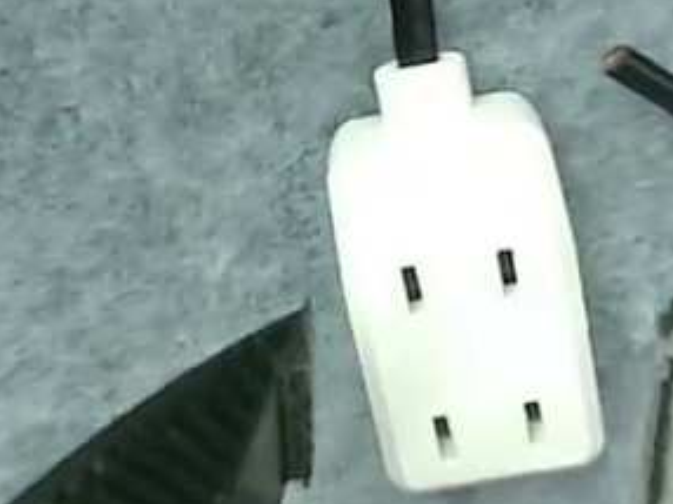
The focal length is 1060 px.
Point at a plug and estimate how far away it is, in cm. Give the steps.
Location: (443, 184)
Opposite edges: (424, 64), (495, 480)
Apparent span = sqrt((495 - 424)**2 + (480 - 64)**2) = 422 px
Real span ~ 5.5 cm
Depth = focal length * real span / apparent span = 1060 * 5.5 / 422 = 13.8 cm
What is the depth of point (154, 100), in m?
0.146
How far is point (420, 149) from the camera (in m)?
0.128
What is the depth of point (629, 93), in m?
0.140
